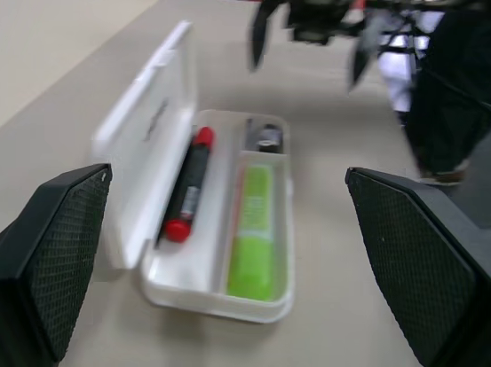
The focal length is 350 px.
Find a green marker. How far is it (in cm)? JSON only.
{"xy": [251, 271], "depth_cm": 20.7}
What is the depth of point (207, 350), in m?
0.19
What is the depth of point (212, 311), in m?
0.20
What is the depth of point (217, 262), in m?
0.23
